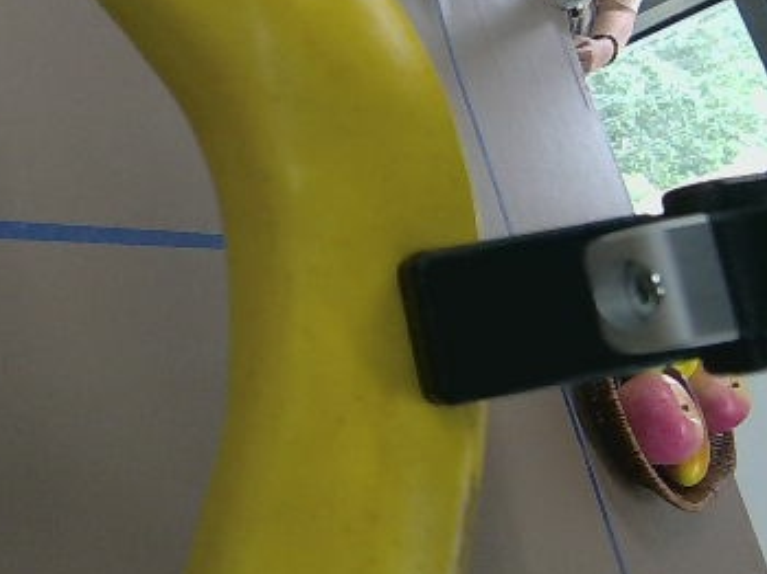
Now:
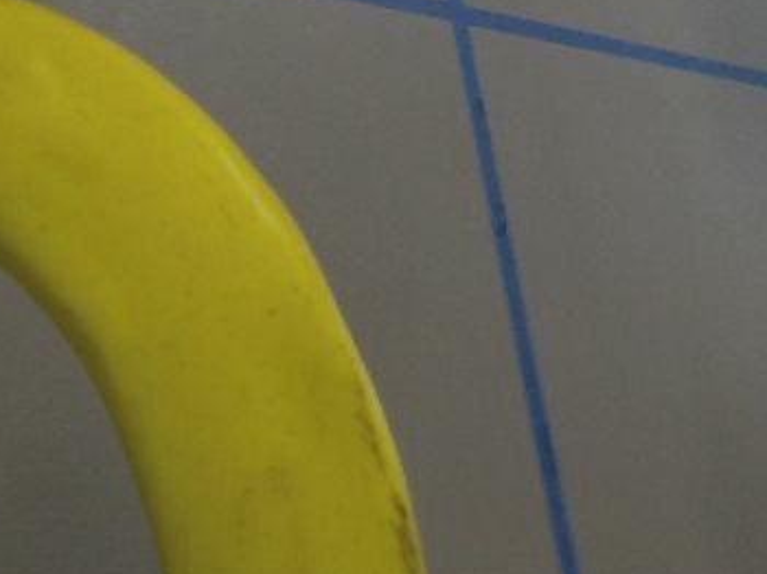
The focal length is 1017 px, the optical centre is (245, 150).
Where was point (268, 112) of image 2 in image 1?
out of view
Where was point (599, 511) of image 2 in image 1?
out of view
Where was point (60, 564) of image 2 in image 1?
out of view
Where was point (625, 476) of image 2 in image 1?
out of view
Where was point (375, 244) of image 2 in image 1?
out of view
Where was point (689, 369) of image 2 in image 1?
out of view
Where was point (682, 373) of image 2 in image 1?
out of view
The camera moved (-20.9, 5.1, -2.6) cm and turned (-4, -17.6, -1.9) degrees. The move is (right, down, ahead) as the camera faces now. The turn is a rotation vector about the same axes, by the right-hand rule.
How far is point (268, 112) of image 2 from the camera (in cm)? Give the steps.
Match in image 1: out of view, so can't triangulate
Depth by eye ≈ 38.7 cm
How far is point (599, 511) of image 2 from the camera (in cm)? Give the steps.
Match in image 1: out of view, so can't triangulate
Depth by eye ≈ 41.5 cm
